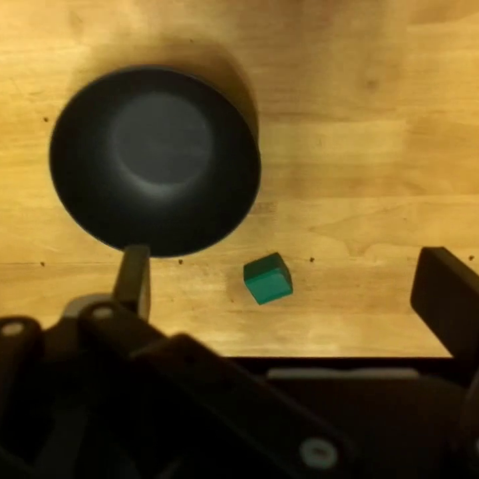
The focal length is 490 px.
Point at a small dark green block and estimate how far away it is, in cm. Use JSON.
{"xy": [266, 271], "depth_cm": 56.0}
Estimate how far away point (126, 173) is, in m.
0.498
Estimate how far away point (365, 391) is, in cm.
9.2
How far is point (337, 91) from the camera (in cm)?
44.9
